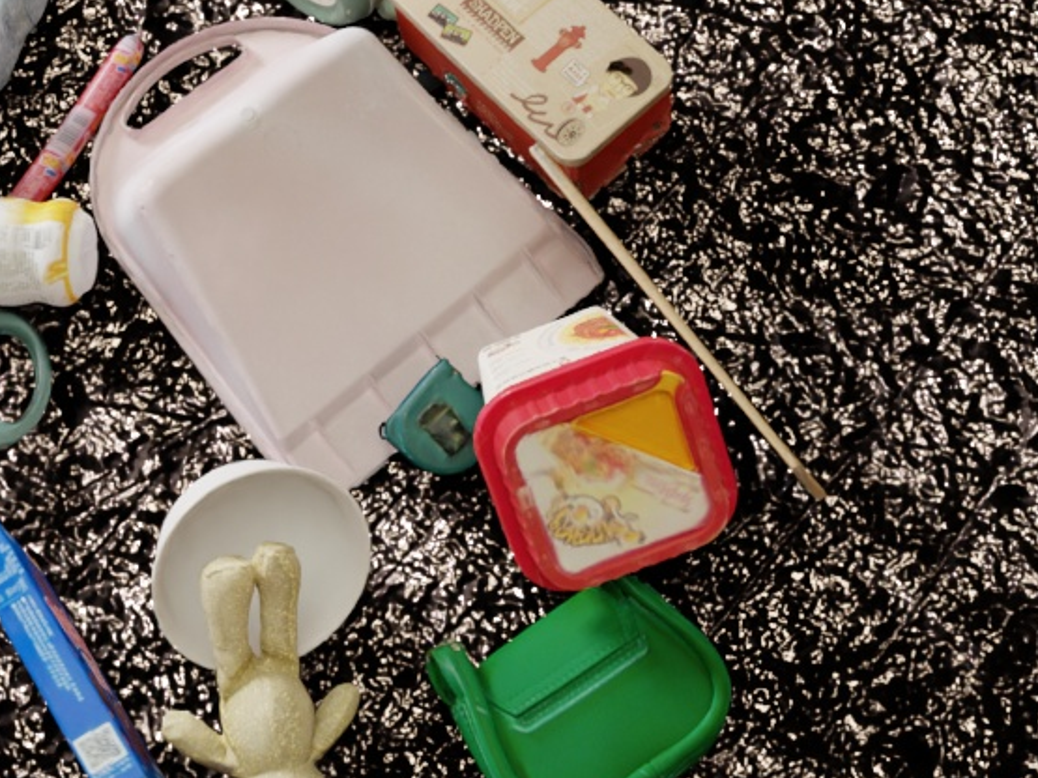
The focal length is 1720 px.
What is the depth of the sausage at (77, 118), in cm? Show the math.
Opposite edges: (143, 32), (26, 199)
True span: about 12.5 cm
Apparent span = sqrt((143 - 26)^2 + (199 - 32)^2) = 204 px
Depth = focal length * true span / apparent span = 1720 * 12.5 / 204 = 105.4 cm
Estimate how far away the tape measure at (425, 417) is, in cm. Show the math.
Opposite edges: (477, 387), (412, 463)
True span: about 5.5 cm
Apparent span = sqrt((477 - 412)^2 + (463 - 387)^2) = 100 px
Depth = focal length * true span / apparent span = 1720 * 5.5 / 100 = 94.6 cm
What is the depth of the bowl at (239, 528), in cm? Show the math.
Opposite edges: (152, 565), (371, 565)
True span: about 11.5 cm
Apparent span = 371 - 152 = 219 px
Depth = focal length * true span / apparent span = 1720 * 11.5 / 219 = 90.3 cm
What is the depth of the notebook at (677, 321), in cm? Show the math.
Opposite edges: (531, 146), (825, 498)
True span: about 24.1 cm
Apparent span = sqrt((825 - 531)^2 + (498 - 146)^2) = 459 px
Depth = focal length * true span / apparent span = 1720 * 24.1 / 459 = 90.3 cm
